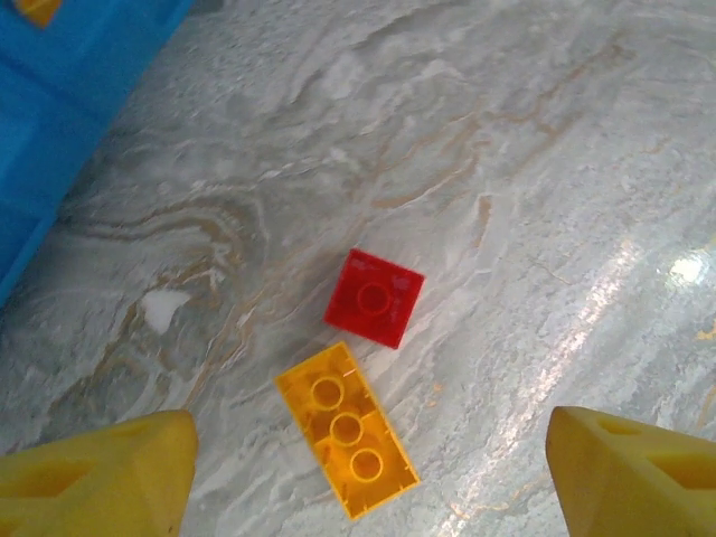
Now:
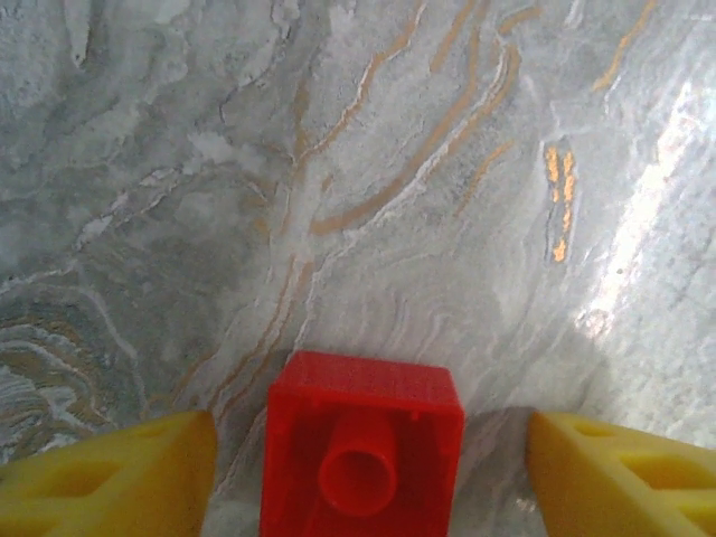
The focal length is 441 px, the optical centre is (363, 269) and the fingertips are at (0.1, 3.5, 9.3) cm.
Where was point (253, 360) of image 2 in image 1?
[327, 256]
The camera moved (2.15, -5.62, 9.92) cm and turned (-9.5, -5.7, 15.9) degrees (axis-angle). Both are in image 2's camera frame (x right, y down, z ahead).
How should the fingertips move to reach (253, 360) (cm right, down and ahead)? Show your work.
Same point in image 1: (327, 256)
Lens distortion: small
With the camera's turn undone = (327, 256) rotated by (9.5, 5.7, -15.9) degrees = (358, 187)
Disparity in y = 187 - 360 = -173 px
Pixels from centre = 187 - 269 = -82 px
Depth = (focal length * move down - pixels from centre * move ahead) / disparity = (441 * (-5.62) - (-82) * 9.92) / (-173) = (-2478.42 - (-813.44)) / (-173) = -1664.98 / (-173) = 9.6 cm
Right of the camera = (x - centre x) * depth / focal length = (253 - 363) * 9.6 / 441 = -2.4 cm
Down from the camera = (y - centre y) * depth / focal length = (360 - 269) * 9.6 / 441 = 2.0 cm
From the fingertips = (right, down, depth) - fingertips = (-2.4, 2.0, 9.6) - (0.1, 3.5, 9.3) = (-2.5, -1.5, 0.3) cm
Between the fingers? maybe
